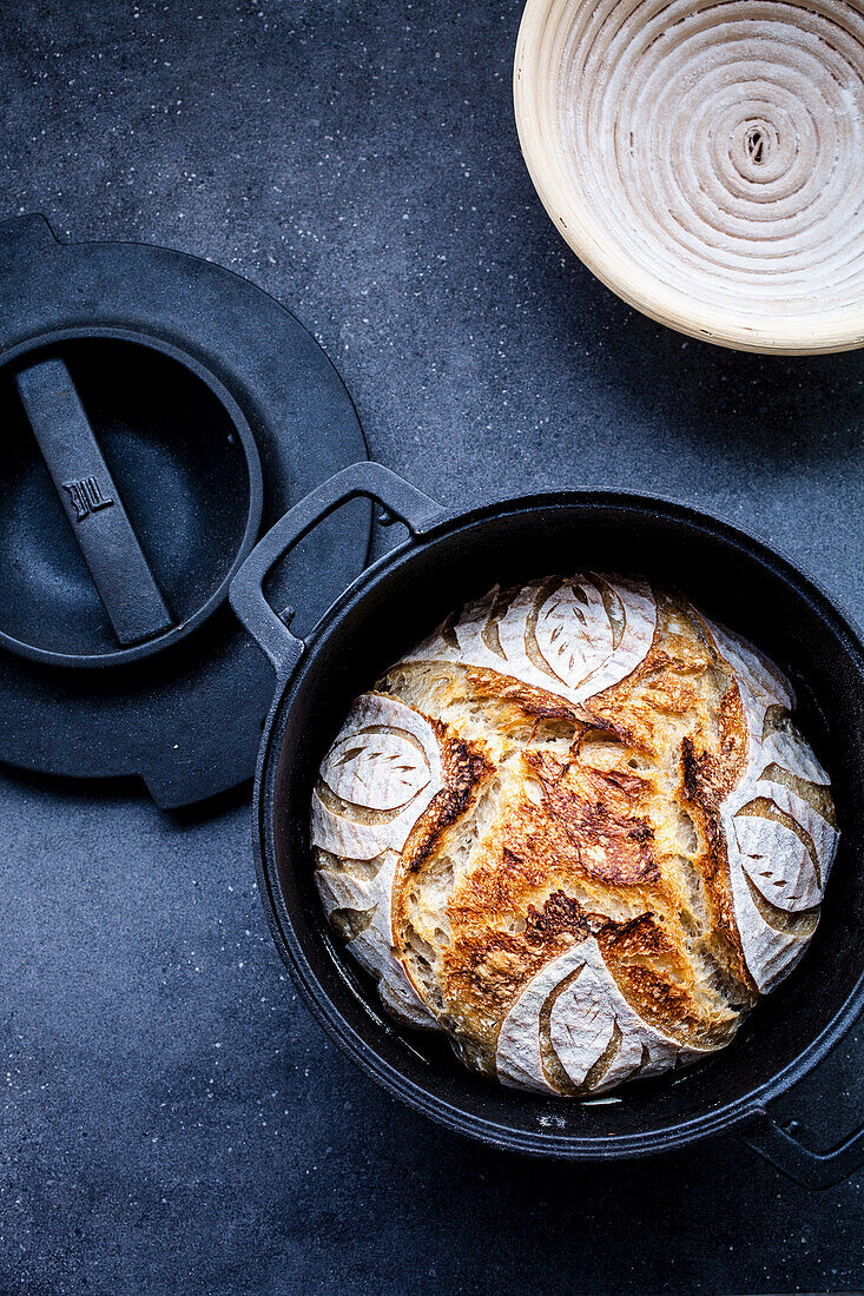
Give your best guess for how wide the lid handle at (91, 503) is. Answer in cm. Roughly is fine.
2 centimeters
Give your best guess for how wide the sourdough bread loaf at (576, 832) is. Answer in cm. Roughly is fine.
19 centimeters
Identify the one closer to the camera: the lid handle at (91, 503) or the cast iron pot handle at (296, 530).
the cast iron pot handle
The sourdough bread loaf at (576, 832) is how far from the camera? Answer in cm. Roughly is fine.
50 centimeters
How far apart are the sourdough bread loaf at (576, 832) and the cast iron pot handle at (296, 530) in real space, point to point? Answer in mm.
153 millimeters
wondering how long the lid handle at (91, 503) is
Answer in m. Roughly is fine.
0.13 meters
